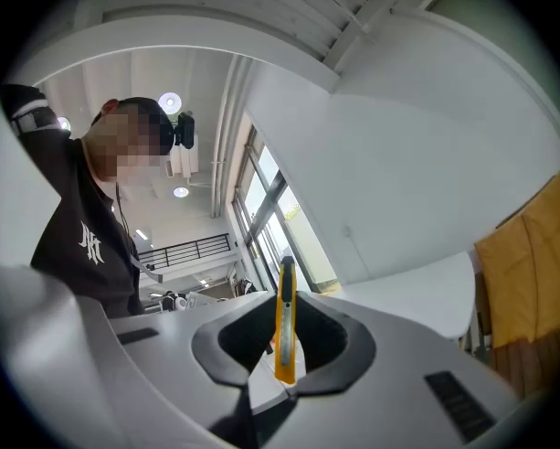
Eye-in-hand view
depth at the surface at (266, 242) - 339.8 cm
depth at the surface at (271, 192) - 263.4 cm
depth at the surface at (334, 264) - 142.3 cm
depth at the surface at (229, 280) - 645.9 cm
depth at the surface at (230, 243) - 554.0 cm
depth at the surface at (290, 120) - 149.7 cm
